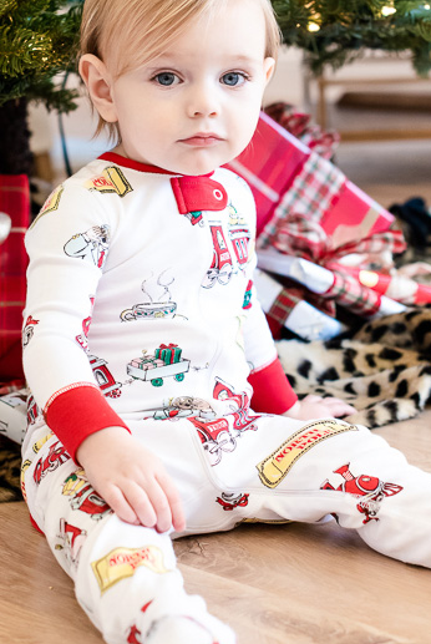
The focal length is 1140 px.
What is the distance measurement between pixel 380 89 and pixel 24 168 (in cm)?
167

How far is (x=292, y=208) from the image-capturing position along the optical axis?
157 centimetres

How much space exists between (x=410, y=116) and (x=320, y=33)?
1.33 meters

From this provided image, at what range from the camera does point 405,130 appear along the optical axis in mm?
2472

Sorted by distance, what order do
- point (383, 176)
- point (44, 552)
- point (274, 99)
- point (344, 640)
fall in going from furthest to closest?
point (274, 99) → point (383, 176) → point (44, 552) → point (344, 640)

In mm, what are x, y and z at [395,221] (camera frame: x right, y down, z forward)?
(304, -170, 1916)

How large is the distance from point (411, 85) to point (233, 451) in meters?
2.25

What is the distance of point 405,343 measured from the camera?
144 centimetres

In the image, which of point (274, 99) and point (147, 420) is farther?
point (274, 99)

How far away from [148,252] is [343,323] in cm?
56

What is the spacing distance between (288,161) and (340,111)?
51.4 inches

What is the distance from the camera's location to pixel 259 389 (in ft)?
3.78

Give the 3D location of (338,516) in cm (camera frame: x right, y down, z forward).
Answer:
(10, 16, 98)

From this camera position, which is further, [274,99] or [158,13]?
[274,99]

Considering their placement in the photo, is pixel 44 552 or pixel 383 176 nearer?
pixel 44 552

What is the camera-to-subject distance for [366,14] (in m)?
1.37

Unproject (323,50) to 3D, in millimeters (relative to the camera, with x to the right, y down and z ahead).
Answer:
(154, -389, 1612)

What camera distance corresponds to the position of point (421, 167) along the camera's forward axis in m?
2.69

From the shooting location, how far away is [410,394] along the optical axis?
128cm

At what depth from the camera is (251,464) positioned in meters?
1.01

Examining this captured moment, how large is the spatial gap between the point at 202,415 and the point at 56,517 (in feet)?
0.58

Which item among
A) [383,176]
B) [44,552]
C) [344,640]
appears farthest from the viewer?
[383,176]

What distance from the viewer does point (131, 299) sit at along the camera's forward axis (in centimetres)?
104
